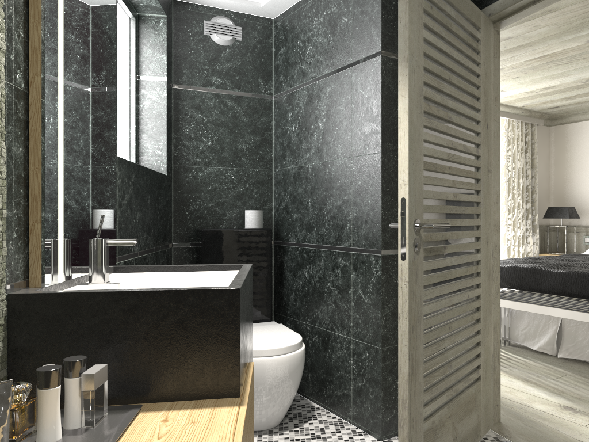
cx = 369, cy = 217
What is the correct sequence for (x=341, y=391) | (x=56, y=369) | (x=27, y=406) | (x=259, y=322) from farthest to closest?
(x=27, y=406), (x=259, y=322), (x=341, y=391), (x=56, y=369)

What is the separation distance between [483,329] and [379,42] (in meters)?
1.74

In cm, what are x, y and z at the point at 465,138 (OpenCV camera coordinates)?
(51, -41, 267)

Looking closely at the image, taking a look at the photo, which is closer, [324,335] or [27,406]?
[324,335]

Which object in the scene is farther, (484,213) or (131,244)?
(484,213)

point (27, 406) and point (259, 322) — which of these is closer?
point (259, 322)

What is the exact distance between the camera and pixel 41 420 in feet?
3.85

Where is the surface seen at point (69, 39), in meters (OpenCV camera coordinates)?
(-1.00, -0.59, 1.68)

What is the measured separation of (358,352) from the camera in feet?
9.84

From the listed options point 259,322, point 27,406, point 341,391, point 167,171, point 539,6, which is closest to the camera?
point 539,6

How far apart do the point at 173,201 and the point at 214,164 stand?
1.30 feet

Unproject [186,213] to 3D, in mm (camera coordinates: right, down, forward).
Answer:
(-1309, -25, 3591)

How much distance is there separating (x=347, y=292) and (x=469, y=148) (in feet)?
3.75

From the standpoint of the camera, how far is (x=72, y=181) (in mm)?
1700

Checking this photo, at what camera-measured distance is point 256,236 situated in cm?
359

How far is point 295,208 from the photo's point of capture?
11.9 feet

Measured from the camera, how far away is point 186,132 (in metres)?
3.59

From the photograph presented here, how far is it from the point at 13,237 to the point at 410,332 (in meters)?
1.46

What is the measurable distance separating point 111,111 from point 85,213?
1.69ft

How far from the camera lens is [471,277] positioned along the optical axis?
2.80 metres

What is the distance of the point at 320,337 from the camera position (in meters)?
3.34

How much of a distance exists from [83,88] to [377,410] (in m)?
2.17

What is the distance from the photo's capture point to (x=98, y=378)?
4.22 ft
